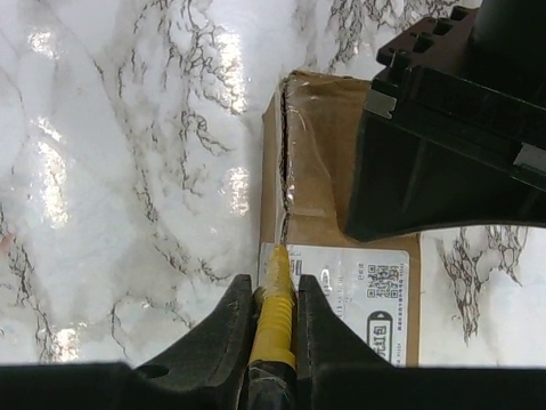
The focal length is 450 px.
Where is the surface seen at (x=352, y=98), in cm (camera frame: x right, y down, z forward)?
(3.9, -5.2, 21.9)

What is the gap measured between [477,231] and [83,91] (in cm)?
26.9

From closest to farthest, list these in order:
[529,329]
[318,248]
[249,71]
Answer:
[318,248]
[249,71]
[529,329]

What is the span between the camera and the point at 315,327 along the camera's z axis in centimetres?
9.7

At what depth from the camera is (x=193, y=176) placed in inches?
10.86

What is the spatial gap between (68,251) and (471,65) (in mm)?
230

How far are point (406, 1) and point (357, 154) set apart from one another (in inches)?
7.36

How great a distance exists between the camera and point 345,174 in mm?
218

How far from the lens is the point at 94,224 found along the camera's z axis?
26.5 centimetres

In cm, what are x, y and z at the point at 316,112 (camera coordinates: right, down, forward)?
(2.1, -4.4, 21.6)

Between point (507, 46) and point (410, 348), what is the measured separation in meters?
0.15

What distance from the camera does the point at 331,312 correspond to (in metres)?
0.11

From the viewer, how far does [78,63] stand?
27.0 centimetres

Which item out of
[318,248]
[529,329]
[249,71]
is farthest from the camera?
[529,329]

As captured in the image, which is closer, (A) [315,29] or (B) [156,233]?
(B) [156,233]

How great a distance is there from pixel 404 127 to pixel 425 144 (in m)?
0.02

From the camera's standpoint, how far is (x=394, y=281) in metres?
0.22

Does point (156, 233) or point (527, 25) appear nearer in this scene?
point (527, 25)

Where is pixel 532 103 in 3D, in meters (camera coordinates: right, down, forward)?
(0.069, -0.027, 0.115)

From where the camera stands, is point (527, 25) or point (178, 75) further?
point (178, 75)

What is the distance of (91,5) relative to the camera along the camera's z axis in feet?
0.90

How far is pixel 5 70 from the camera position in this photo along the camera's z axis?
0.864 ft

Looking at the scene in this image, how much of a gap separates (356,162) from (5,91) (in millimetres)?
208
